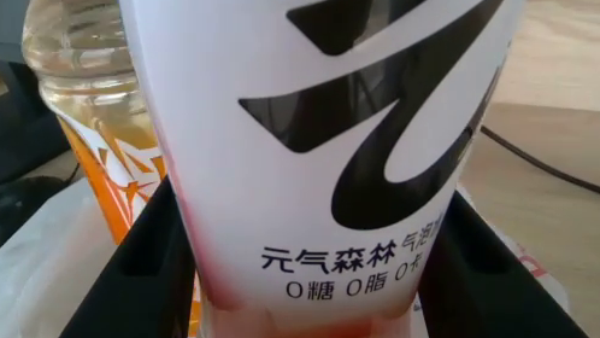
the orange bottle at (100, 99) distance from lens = 4.8 in.
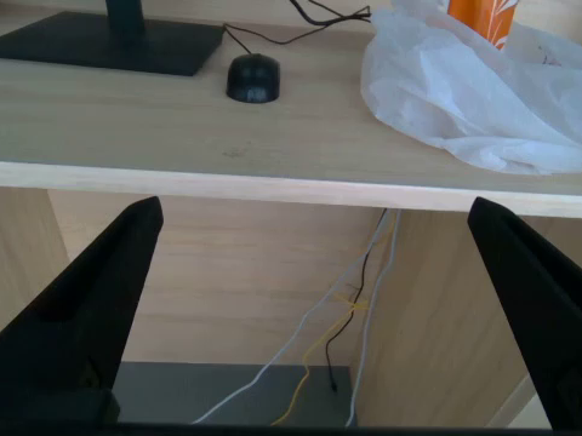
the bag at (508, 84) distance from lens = 11.0 in.
